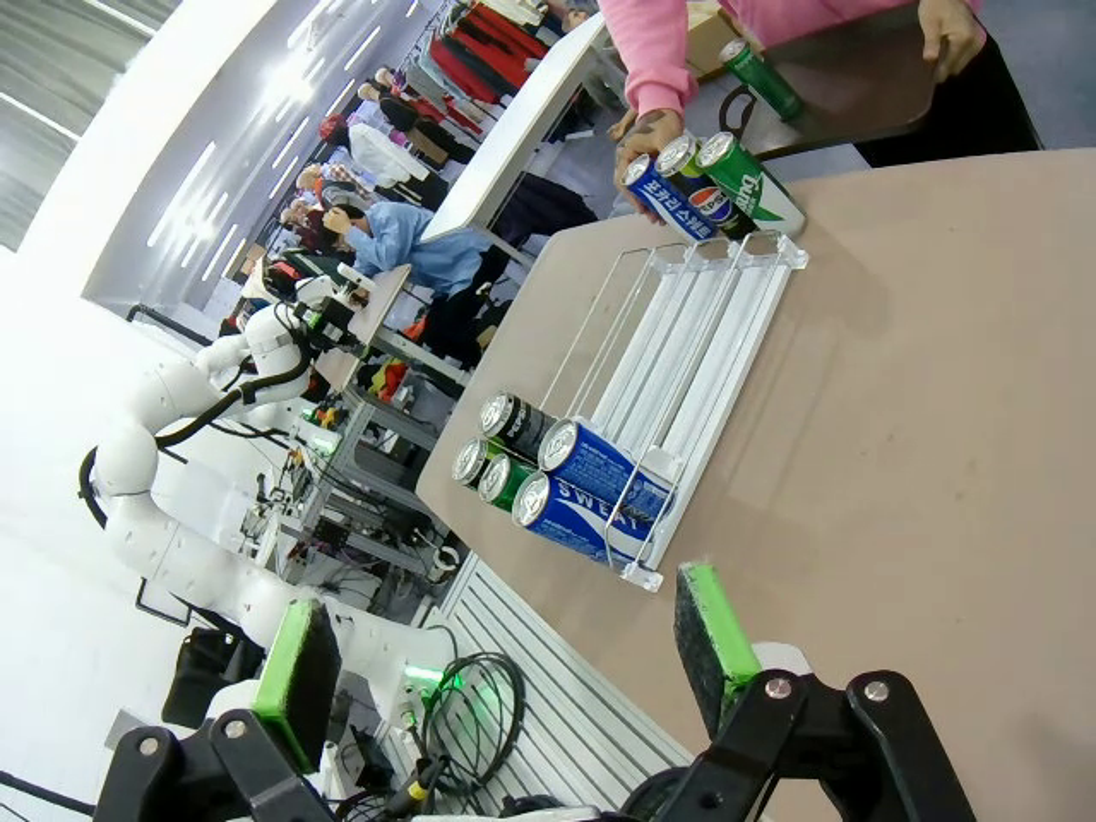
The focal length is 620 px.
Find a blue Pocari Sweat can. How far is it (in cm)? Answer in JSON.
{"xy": [576, 454], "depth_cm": 53.2}
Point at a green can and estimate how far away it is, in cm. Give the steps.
Location: (504, 475)
Opposite edges: (492, 504), (517, 459)
Span in the image = sqrt((517 - 492)^2 + (504 - 459)^2) = 51 px
True span: about 5.0 cm
Depth = focal length * true span / span in the image = 620 * 5.0 / 51 = 60.8 cm
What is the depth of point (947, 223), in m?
0.46
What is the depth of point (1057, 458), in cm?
31.3
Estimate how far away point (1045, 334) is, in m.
0.35
